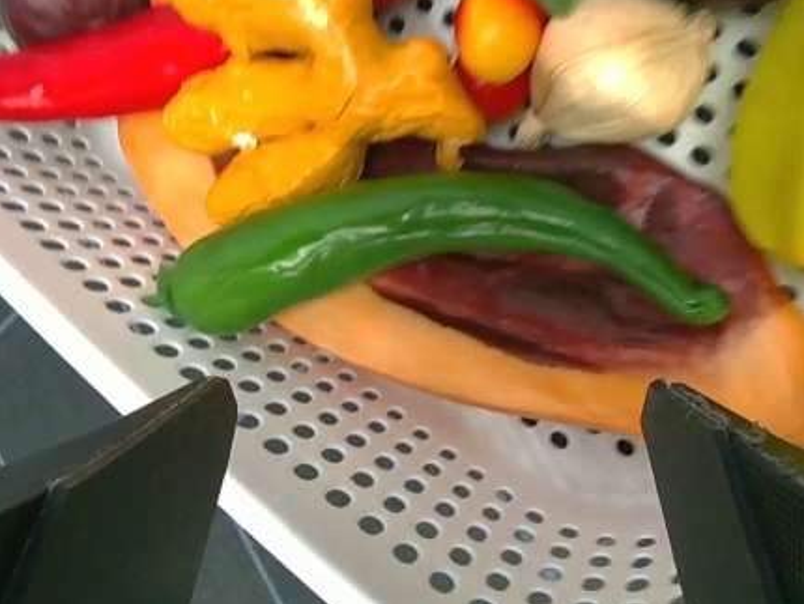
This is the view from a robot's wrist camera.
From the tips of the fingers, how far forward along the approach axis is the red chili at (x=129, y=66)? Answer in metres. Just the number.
0.125
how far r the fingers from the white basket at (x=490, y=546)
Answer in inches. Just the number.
2.6
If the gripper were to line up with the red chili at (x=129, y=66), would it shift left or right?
left
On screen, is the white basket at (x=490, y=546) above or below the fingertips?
below
